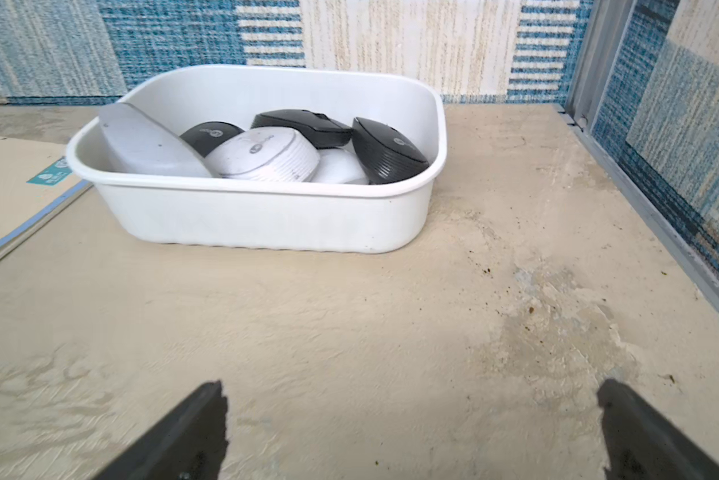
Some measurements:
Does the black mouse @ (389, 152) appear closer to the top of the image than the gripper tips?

Yes.

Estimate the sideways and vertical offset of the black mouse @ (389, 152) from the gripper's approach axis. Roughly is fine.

2 cm left, then 2 cm down.

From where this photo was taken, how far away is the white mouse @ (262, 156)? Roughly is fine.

About 26 cm.

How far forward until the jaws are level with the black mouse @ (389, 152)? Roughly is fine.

About 21 cm.

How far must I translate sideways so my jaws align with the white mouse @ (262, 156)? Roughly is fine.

10 cm left.

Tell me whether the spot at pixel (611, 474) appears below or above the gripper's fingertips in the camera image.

Below.

